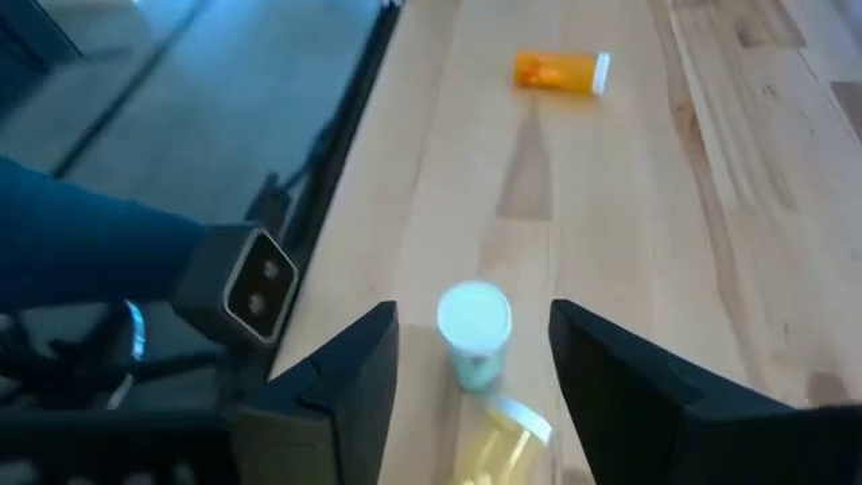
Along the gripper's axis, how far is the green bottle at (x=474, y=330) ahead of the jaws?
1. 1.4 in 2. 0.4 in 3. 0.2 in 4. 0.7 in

1. 1.4 in

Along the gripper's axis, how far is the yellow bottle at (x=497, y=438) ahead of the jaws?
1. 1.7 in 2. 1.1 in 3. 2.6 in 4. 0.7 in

1. 1.7 in

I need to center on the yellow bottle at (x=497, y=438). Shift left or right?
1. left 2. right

2. right

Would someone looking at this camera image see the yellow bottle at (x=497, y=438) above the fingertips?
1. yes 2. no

2. no

